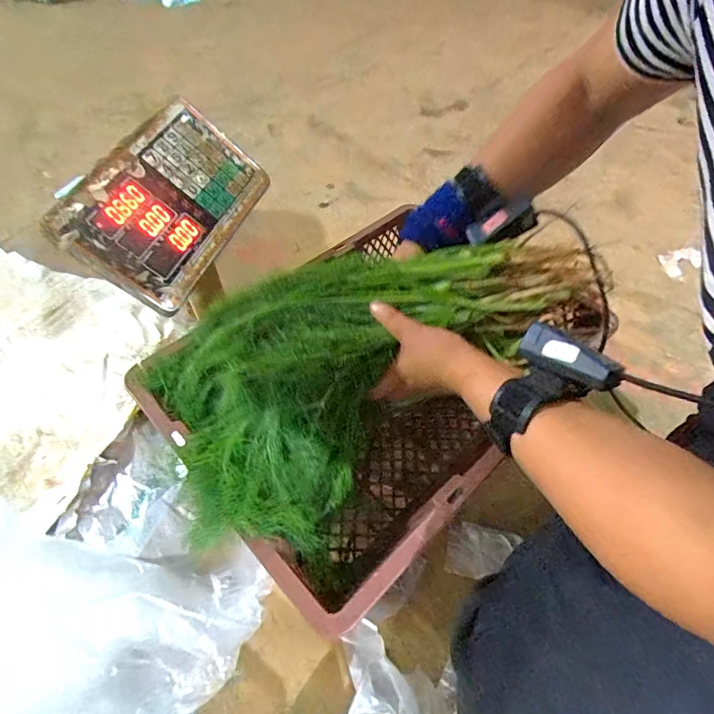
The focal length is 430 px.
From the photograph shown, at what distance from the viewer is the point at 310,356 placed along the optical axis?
1.272 ft

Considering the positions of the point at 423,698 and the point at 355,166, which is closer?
the point at 423,698

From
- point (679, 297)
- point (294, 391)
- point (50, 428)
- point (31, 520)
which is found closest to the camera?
point (294, 391)

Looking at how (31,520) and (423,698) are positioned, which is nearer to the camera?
(423,698)

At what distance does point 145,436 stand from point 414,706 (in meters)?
0.493

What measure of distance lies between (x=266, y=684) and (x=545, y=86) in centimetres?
67.7

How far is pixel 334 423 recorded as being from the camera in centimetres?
41.4

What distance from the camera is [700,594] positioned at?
200 millimetres

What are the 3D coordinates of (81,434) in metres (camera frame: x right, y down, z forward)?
(-0.427, 0.120, 0.662)

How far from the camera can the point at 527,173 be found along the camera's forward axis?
0.433m

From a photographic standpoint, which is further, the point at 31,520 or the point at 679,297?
the point at 679,297

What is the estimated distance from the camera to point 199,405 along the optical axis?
0.434 meters

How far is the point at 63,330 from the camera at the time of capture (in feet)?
2.636

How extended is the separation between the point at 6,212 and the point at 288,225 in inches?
28.35

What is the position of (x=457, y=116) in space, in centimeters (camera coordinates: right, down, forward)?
(32.2, -76.8, 136.3)

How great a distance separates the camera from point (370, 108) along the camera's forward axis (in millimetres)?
1476

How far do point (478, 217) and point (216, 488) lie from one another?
1.216 feet

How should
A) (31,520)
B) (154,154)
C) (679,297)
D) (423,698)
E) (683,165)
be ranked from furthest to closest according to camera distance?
(683,165) → (679,297) → (31,520) → (154,154) → (423,698)

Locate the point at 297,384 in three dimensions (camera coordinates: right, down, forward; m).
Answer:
(-0.054, 0.025, 0.390)

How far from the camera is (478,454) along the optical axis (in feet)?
1.809

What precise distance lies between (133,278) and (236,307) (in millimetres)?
118

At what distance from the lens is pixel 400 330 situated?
40.2 cm

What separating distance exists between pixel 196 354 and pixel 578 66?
0.454 metres
